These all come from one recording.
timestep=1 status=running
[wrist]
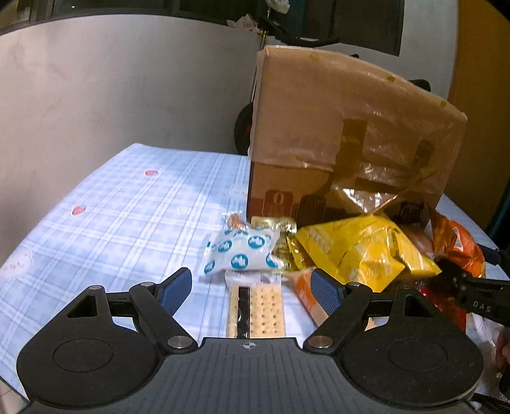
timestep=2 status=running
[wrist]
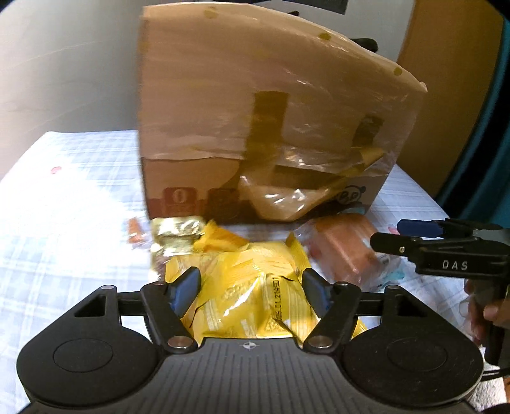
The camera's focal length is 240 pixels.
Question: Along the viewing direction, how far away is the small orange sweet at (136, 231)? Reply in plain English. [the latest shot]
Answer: Estimated at 9.0 inches.

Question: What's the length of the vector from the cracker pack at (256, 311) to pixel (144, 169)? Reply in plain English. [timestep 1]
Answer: 14.2 inches

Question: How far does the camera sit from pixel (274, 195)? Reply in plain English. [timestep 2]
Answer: Close to 8.1 inches.

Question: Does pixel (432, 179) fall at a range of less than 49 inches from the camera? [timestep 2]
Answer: Yes.

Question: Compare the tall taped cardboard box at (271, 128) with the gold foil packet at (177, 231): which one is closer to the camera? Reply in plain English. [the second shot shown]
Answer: The tall taped cardboard box, I think.

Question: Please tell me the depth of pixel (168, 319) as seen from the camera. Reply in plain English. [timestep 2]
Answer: Roughly 2.7 inches from the viewpoint.

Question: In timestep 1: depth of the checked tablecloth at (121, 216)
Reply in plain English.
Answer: I'd estimate 11.5 inches.

